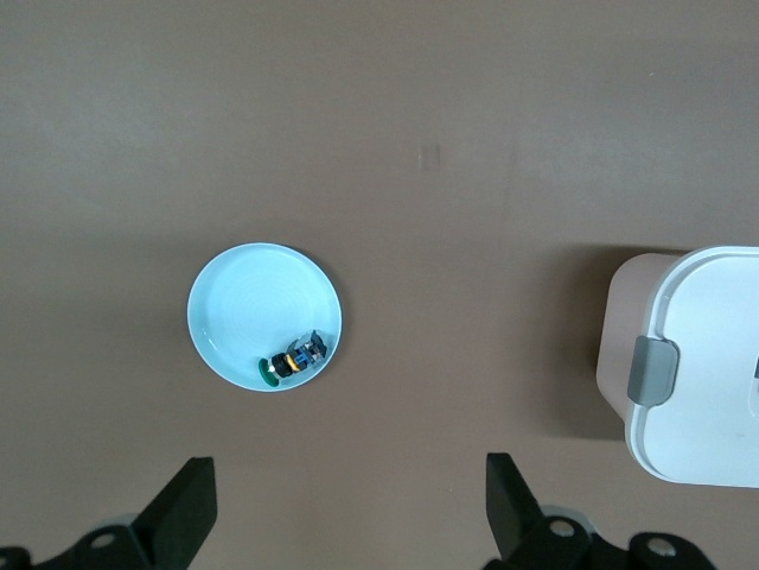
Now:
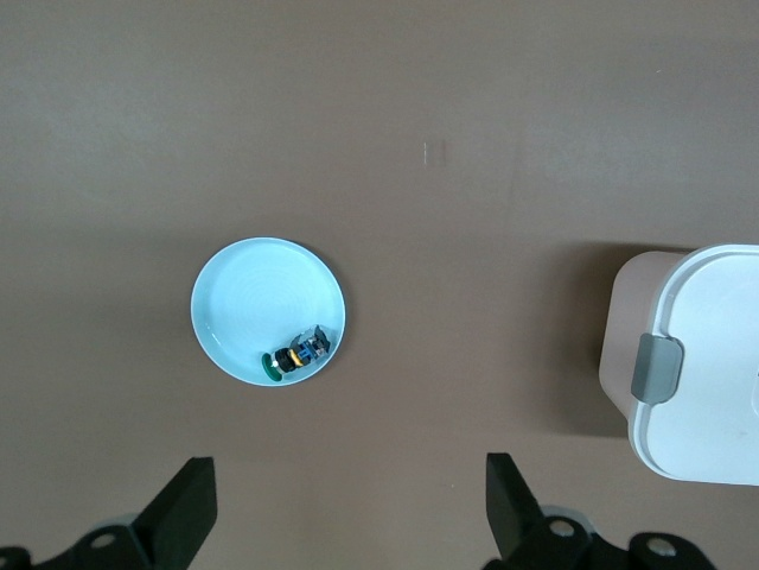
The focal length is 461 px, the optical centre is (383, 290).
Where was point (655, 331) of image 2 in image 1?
[650, 334]
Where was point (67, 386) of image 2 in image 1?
[64, 393]
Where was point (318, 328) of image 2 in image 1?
[314, 333]
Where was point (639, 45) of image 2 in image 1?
[632, 49]
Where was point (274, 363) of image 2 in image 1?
[271, 369]
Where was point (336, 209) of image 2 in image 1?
[331, 214]
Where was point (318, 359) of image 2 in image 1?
[315, 364]
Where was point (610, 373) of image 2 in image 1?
[607, 375]
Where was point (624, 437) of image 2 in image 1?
[621, 440]
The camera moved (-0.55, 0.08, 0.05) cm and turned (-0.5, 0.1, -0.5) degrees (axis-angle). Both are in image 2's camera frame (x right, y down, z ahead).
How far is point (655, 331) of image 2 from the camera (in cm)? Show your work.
In image 1: (650, 334)
Lens distortion: small
Corrected for the turn = (650, 334) rotated by (0.5, -0.1, 0.5) degrees = (648, 332)
Parallax in x = 648 - 655 = -7 px, too small to triangulate
Depth ≈ 40.9 cm
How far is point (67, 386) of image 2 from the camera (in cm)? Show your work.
In image 1: (64, 393)
Lens distortion: small
Corrected for the turn = (64, 393) rotated by (0.5, -0.1, 0.5) degrees = (63, 386)
Parallax in x = 63 - 67 = -4 px, too small to triangulate
Depth ≈ 59.5 cm
